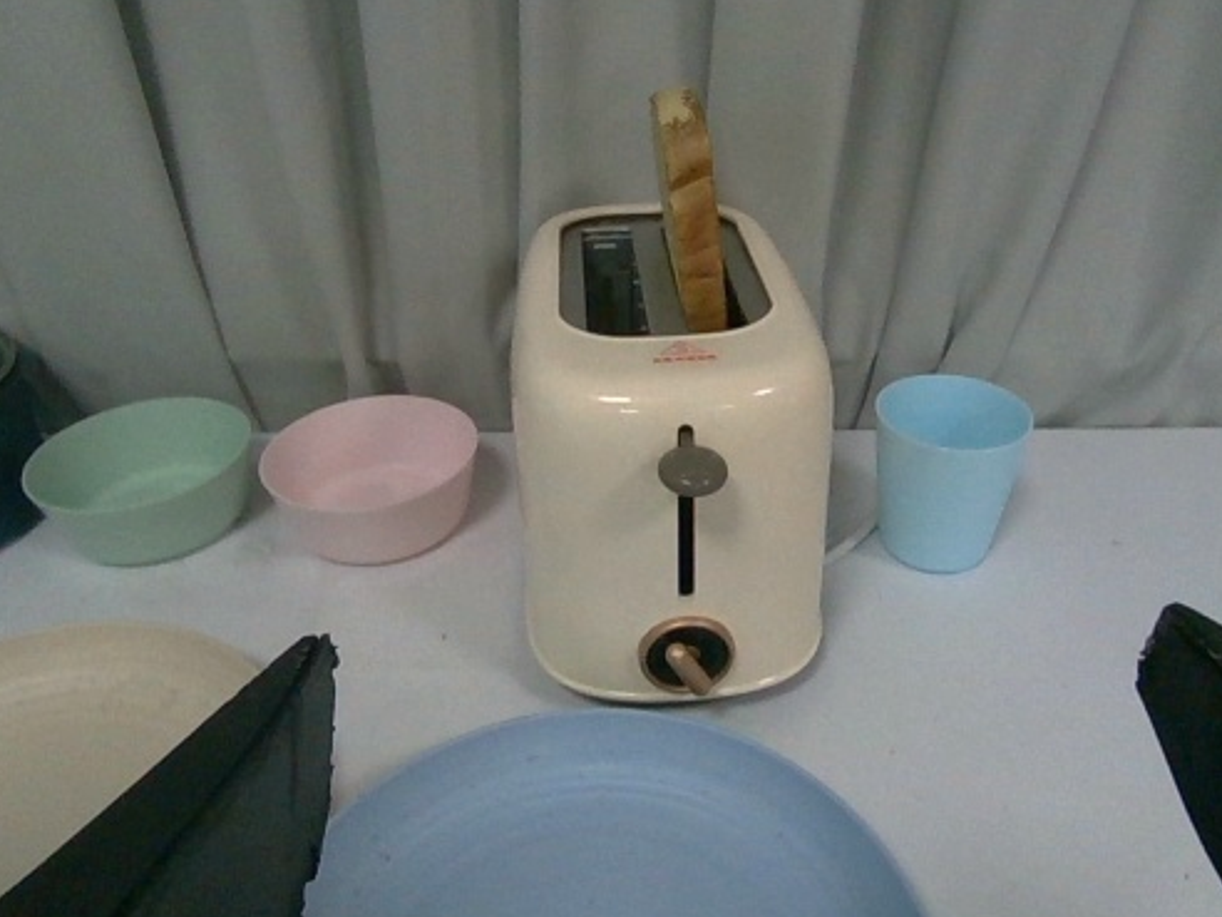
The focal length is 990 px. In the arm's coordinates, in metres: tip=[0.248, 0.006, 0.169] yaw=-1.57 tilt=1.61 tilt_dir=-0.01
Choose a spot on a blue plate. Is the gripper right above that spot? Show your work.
Blue plate: pixel (594, 856)
Where the gripper would land: below the picture
Gap right in the picture ≈ -0.024 m
Gap up in the picture ≈ 0.169 m
Picture right, in the arm's axes = (cos(yaw), sin(yaw)) = (cos(-1.57), sin(-1.57)) = (0.001, -1.000)
Picture up, in the arm's axes = (-sin(yaw), cos(yaw)) = (1.000, 0.001)
Move = gap right × picture right + gap up × picture up = -0.024 × (0.001, -1.000) + 0.169 × (1.000, 0.001) = (0.169, 0.024) m
New position = tip + move = (0.248, 0.006) + (0.169, 0.024) = (0.417, 0.030) m
Length of the move = √(0.169² + 0.024²) = 0.171 m
Lined up (within 0.02 m)? 0.171 ≥ 0.02, so no
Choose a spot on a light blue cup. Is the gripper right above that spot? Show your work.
Light blue cup: pixel (930, 483)
Where the gripper would land: below the picture
Gap right in the picture ≈ 0.136 m
Gap up in the picture ≈ 0.329 m
Picture right, in the arm's axes = (cos(yaw), sin(yaw)) = (cos(-1.57), sin(-1.57)) = (0.001, -1.000)
Picture up, in the arm's axes = (-sin(yaw), cos(yaw)) = (1.000, 0.001)
Move = gap right × picture right + gap up × picture up = 0.136 × (0.001, -1.000) + 0.329 × (1.000, 0.001) = (0.329, -0.136) m
New position = tip + move = (0.248, 0.006) + (0.329, -0.136) = (0.577, -0.130) m
Length of the move = √(0.329² + (-0.136)²) = 0.356 m
Lined up (within 0.02 m)? 0.356 ≥ 0.02, so no
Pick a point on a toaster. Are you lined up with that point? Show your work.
Toaster: pixel (671, 446)
Where the gripper would land: below the picture
Gap right in the picture ≈ 0.008 m
Gap up in the picture ≈ 0.233 m
Picture right, in the arm's axes = (cos(yaw), sin(yaw)) = (cos(-1.57), sin(-1.57)) = (0.001, -1.000)
Picture up, in the arm's axes = (-sin(yaw), cos(yaw)) = (1.000, 0.001)
Move = gap right × picture right + gap up × picture up = 0.008 × (0.001, -1.000) + 0.233 × (1.000, 0.001) = (0.233, -0.008) m
New position = tip + move = (0.248, 0.006) + (0.233, -0.008) = (0.481, -0.002) m
Length of the move = √(0.233² + (-0.008)²) = 0.233 m
Lined up (within 0.02 m)? 0.233 ≥ 0.02, so no
